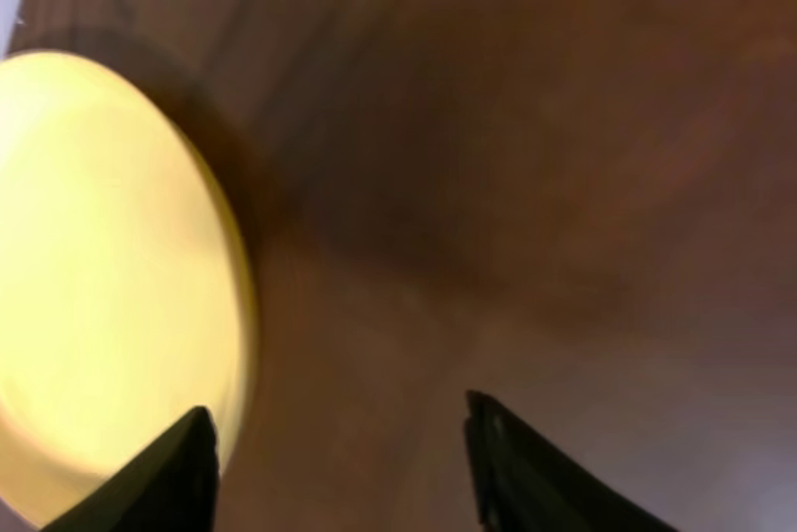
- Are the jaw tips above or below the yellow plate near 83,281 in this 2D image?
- Below.
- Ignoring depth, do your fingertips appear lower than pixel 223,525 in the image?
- No.
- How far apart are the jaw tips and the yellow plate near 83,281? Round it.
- Roughly 14 cm.
